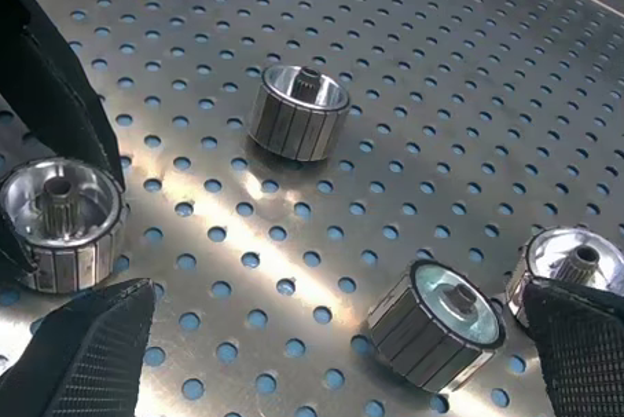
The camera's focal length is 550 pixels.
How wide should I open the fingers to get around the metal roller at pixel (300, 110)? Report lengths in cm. 3.5
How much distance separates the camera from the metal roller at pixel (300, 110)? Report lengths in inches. 8.2
